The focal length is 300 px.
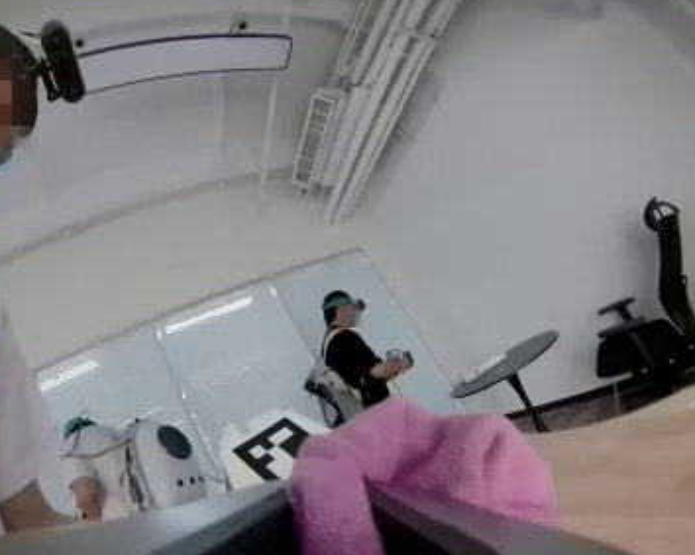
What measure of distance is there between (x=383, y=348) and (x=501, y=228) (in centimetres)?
141.9

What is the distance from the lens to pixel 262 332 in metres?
2.385

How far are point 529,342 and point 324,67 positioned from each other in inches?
104.48

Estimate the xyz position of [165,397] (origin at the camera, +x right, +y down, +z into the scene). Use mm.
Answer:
(-1359, 851, 1854)

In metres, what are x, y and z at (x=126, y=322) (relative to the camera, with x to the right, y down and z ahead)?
(-1.774, 0.301, 2.016)

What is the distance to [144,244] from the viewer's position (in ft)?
7.870

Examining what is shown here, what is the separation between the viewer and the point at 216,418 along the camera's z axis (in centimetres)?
190.4

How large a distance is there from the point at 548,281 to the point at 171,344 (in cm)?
286.5

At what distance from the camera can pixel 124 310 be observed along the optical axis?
2.055 meters

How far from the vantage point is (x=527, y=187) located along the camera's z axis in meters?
1.902

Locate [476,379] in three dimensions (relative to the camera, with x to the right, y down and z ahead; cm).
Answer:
(82.7, 62.4, 173.1)

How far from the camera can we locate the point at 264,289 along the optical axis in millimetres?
2600

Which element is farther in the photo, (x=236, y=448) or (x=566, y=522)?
(x=566, y=522)

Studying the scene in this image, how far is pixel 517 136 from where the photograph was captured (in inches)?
73.10

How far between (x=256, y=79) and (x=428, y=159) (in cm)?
154.9

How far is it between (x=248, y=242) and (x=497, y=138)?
2.251 metres

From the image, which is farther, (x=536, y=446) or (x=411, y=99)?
(x=411, y=99)

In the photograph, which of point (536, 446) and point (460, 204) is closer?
point (536, 446)

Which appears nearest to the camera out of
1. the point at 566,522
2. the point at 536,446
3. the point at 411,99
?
the point at 566,522

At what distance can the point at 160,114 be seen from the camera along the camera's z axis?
1.949 meters

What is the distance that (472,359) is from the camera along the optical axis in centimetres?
261.8

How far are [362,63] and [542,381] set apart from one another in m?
2.818

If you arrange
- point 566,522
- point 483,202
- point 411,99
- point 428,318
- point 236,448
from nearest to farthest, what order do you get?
point 236,448 → point 566,522 → point 483,202 → point 411,99 → point 428,318
